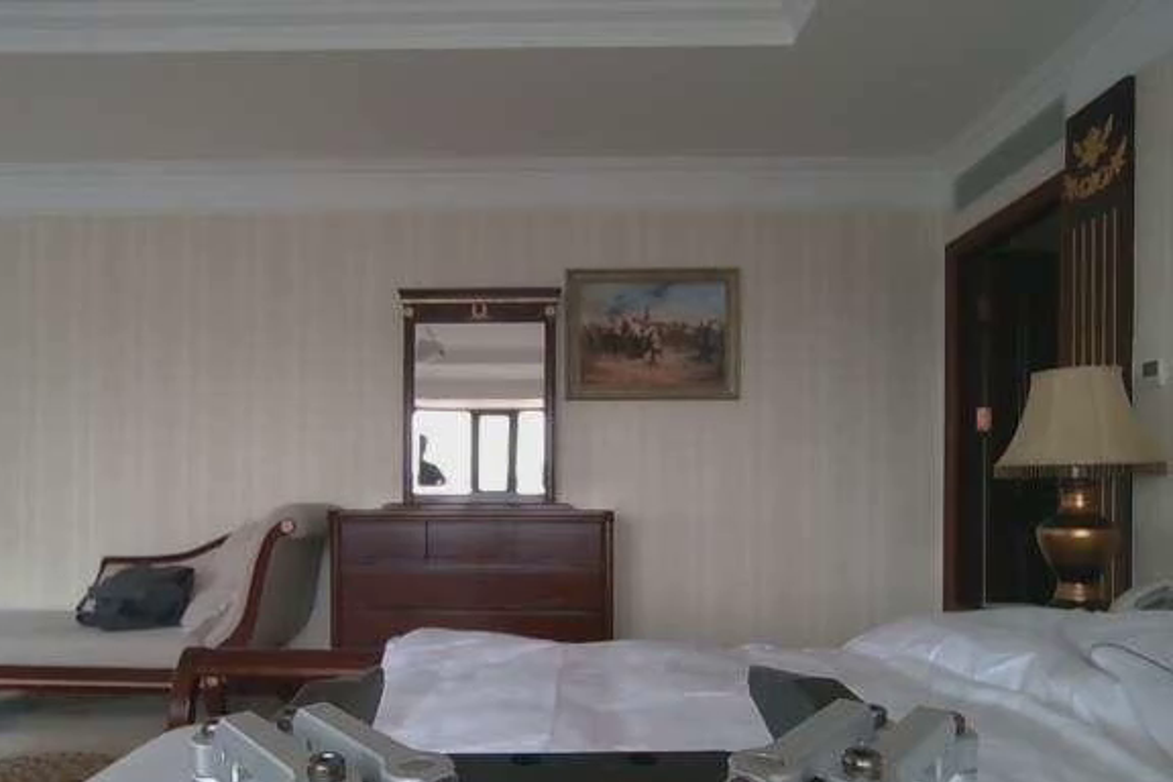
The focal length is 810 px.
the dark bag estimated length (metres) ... 0.43
